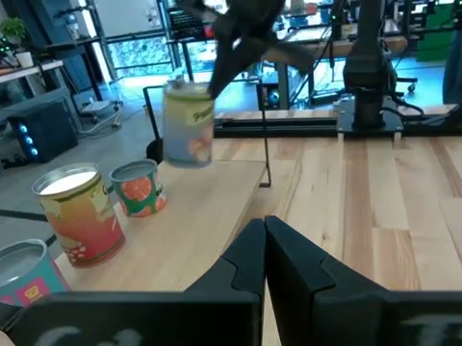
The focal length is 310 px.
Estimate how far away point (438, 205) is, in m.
0.429
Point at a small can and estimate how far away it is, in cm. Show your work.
Position in the image: (188, 101)
Edge pixels: (188, 83), (188, 167)
Apparent span = 167 - 83 = 84 px
Physical span: about 11.3 cm
Depth = focal length * physical span / apparent span = 310 * 11.3 / 84 = 41.7 cm
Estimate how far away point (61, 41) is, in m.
3.829
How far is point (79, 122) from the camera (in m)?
3.476
